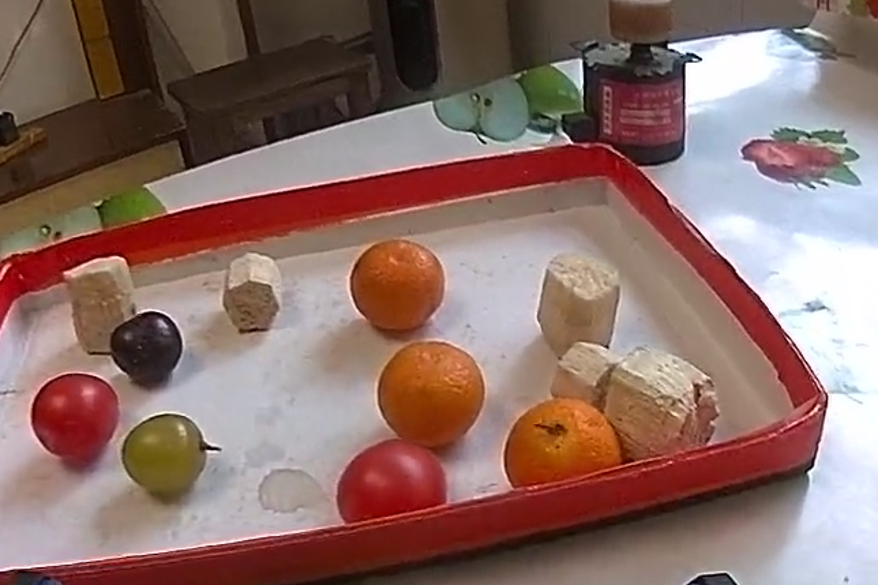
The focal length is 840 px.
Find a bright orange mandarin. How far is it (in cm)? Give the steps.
Location: (431, 387)
Endpoints: (379, 376), (480, 410)
Size in the image = √((480 - 379)² + (410 - 376)²) = 107 px
Actual size ≈ 3.4 cm
Distance from the camera = focal length · actual size / size in the image = 840 · 3.4 / 107 = 26.7 cm
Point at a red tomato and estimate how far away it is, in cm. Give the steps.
Location: (75, 412)
Endpoints: (55, 454), (94, 376)
Size in the image = √((94 - 55)² + (454 - 376)²) = 87 px
Actual size ≈ 3.1 cm
Distance from the camera = focal length · actual size / size in the image = 840 · 3.1 / 87 = 29.9 cm
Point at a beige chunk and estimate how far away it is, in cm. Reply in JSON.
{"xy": [659, 400], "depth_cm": 23.4}
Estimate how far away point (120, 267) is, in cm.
33.9
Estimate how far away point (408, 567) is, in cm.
24.0
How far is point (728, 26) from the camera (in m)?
1.55
